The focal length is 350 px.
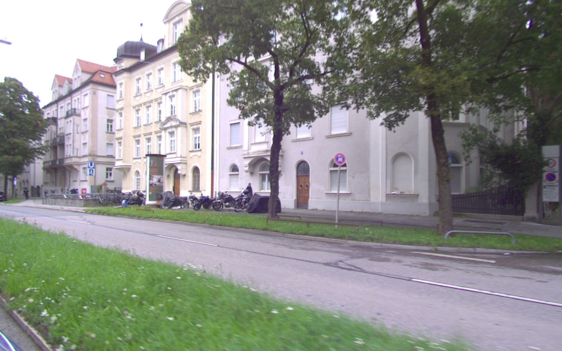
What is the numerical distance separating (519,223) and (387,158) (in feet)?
23.4

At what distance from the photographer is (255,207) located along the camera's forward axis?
2103cm

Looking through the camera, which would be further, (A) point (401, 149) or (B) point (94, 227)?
(A) point (401, 149)

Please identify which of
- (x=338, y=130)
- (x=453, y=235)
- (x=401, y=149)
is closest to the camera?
(x=453, y=235)

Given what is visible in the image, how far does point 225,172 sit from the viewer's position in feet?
99.4

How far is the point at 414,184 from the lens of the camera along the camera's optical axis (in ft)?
61.4

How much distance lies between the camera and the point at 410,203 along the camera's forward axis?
18.8 m

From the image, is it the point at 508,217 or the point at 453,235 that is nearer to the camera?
the point at 453,235

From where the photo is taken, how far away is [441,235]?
36.1ft

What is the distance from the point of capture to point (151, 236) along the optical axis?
12.2 m

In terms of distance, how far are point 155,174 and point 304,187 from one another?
37.8 feet

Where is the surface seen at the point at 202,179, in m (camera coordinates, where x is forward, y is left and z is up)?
(32.54, 7.27, -0.37)

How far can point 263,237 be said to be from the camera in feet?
39.8

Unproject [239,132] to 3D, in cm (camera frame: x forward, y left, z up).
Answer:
(2939, 352, 348)

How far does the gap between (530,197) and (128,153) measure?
40.7 m

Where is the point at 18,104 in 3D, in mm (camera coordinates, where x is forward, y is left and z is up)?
(50432, 37228, 9716)

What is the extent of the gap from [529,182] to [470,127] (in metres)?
3.50

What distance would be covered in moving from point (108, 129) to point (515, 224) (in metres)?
54.1

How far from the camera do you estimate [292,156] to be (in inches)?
986

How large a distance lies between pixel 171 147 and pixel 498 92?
3135 cm

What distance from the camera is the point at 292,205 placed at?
2480cm

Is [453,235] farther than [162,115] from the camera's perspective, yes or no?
No

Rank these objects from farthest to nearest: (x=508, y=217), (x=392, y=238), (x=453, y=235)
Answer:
(x=508, y=217) > (x=453, y=235) > (x=392, y=238)
